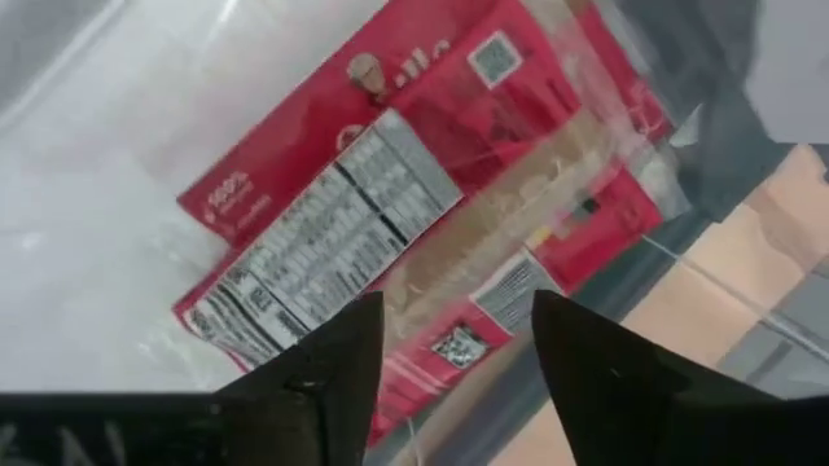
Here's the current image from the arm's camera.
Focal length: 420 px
The three-part move needed to put the fingertips on the popcorn bag @ (450, 176) is 0 cm to the left, 3 cm up and 3 cm forward.
